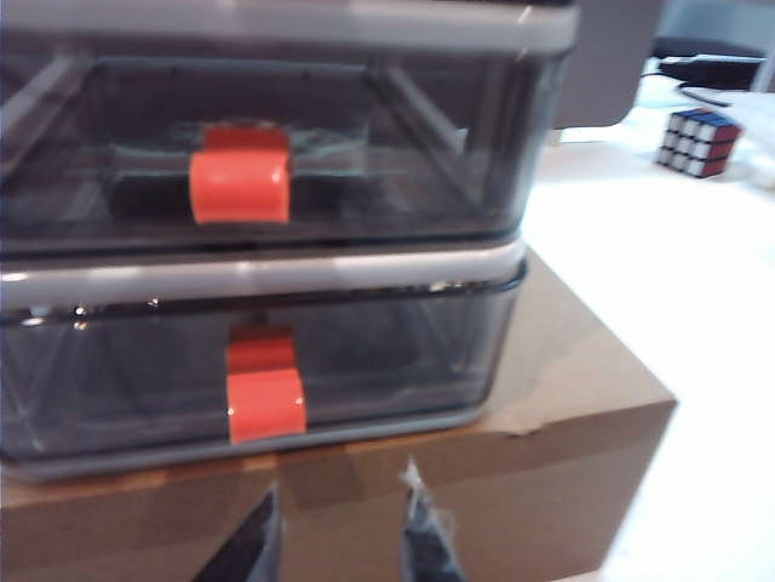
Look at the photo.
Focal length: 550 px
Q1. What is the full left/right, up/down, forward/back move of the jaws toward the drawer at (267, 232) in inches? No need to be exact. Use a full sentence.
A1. The arm brings its fingertips to the drawer at (267, 232) by translating the gripper 1 in to the left, 1 in up and 2 in forward.

